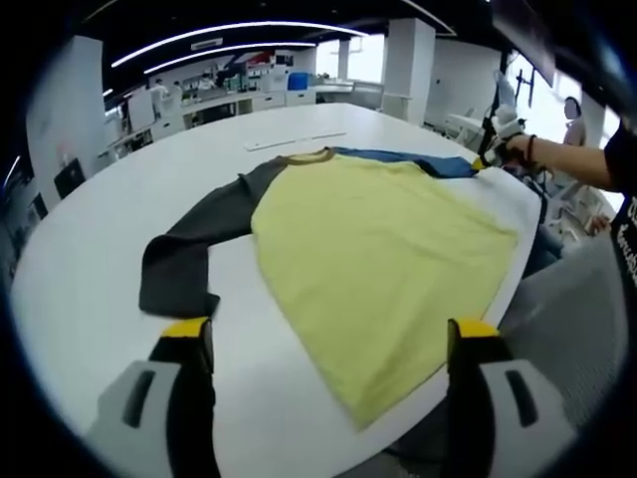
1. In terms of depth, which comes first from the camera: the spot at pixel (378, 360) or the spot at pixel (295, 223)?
spot at pixel (378, 360)
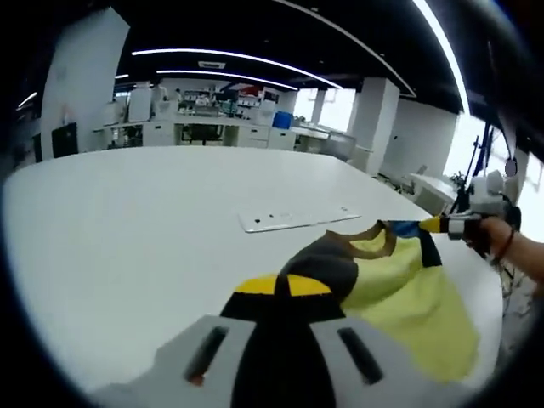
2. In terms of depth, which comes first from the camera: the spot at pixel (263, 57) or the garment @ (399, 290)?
garment @ (399, 290)
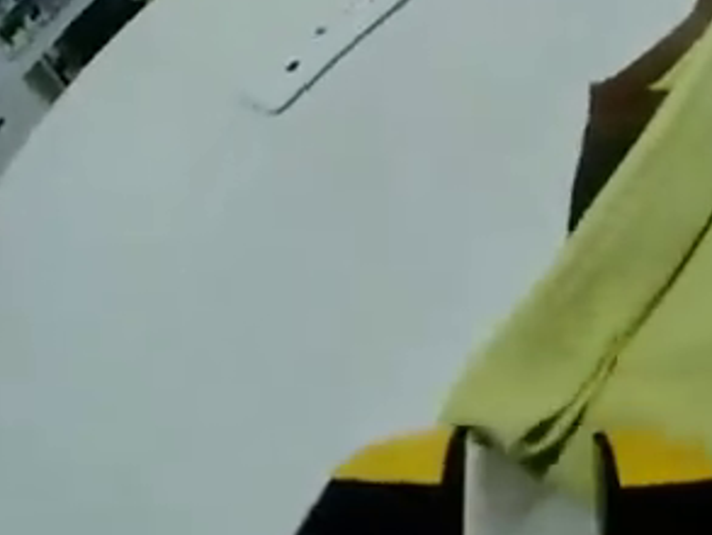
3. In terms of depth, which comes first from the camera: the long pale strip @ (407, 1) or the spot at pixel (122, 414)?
spot at pixel (122, 414)
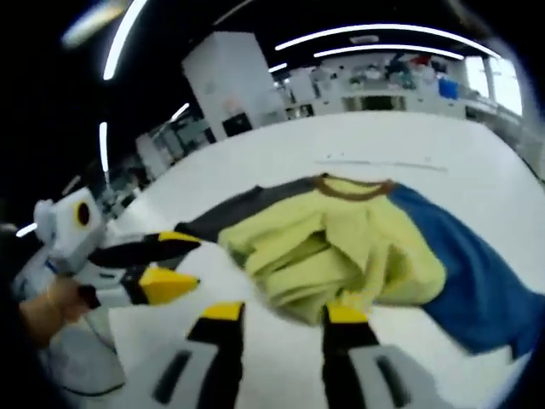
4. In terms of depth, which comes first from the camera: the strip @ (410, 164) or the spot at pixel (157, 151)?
strip @ (410, 164)
